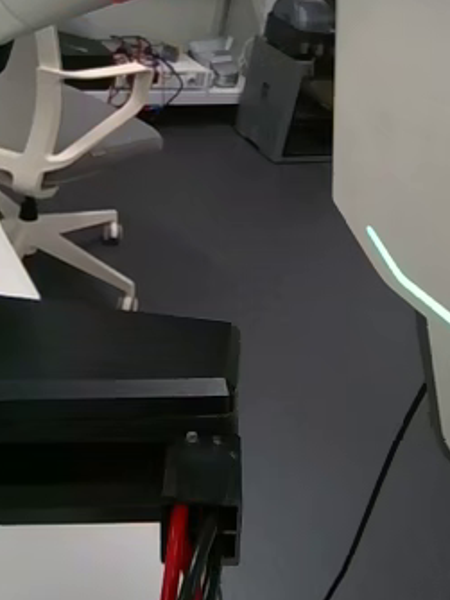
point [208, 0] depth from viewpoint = 365 centimeters
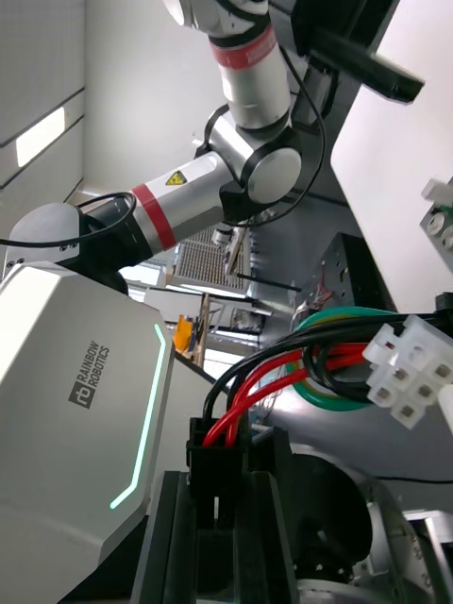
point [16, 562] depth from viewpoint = 20 centimeters
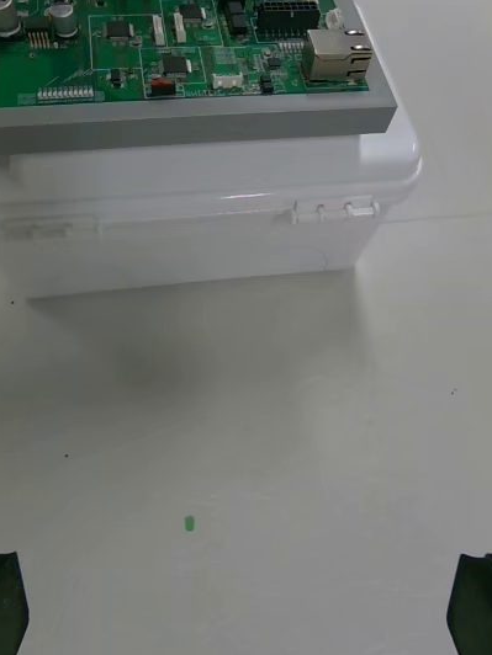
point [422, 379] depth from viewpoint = 33 centimeters
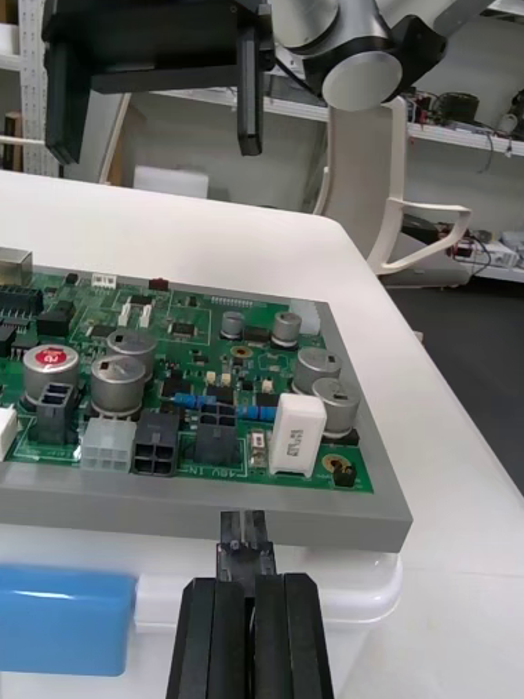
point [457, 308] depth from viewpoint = 322 centimeters
